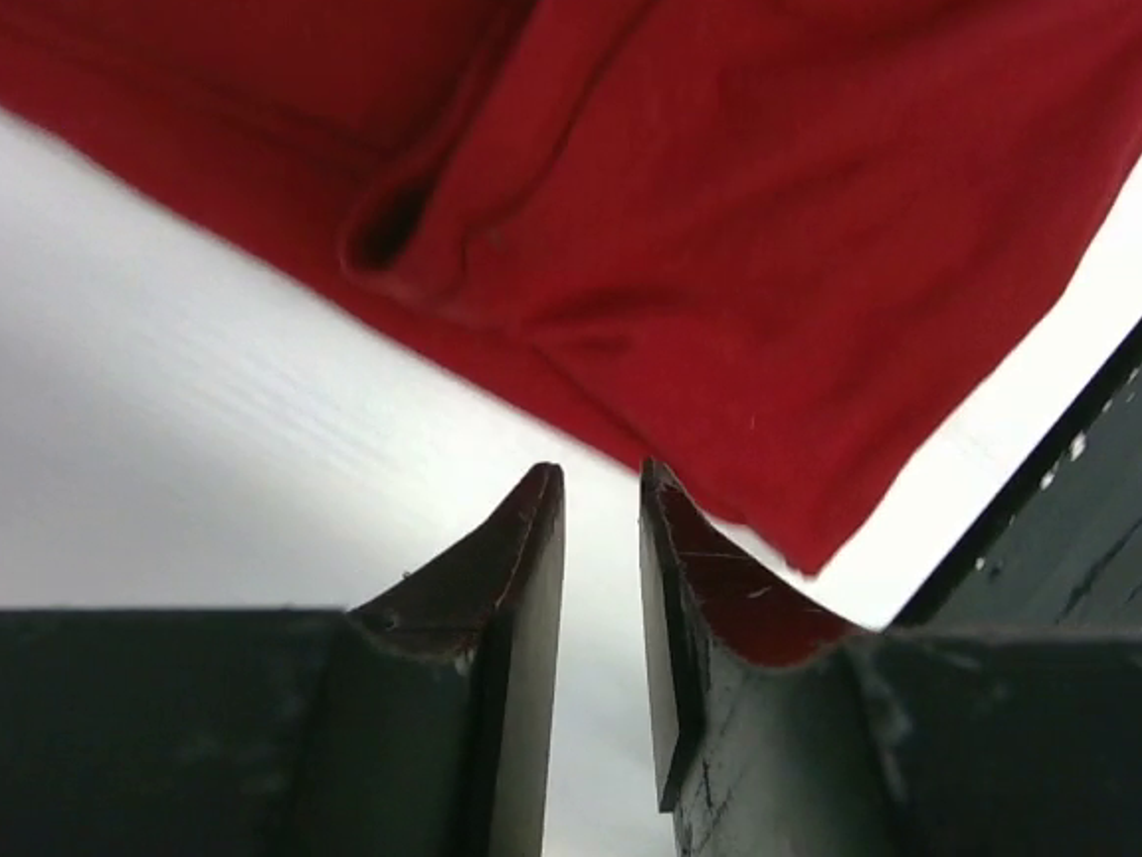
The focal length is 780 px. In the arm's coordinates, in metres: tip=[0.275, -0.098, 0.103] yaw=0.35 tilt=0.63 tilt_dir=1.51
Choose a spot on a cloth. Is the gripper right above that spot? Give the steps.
Cloth: pixel (727, 185)
Going straight down, the gripper lands at: (521, 367)
Gap right in the image ≈ 0.063 m
Gap up in the image ≈ 0.052 m
Image right, in the arm's axes = (cos(yaw), sin(yaw)) = (cos(0.35), sin(0.35)) = (0.939, 0.343)
Image up, in the arm's axes = (-sin(yaw), cos(yaw)) = (-0.343, 0.939)
Move = gap right × image right + gap up × image up = 0.063 × (0.939, 0.343) + 0.052 × (-0.343, 0.939) = (0.041, 0.070) m
Goal = tip + move = (0.275, -0.098) + (0.041, 0.070) = (0.316, -0.028) m
Distance to move = √(0.041² + 0.070²) = 0.081 m
Lined up (within 0.02 m)? 0.081 ≥ 0.02, so no
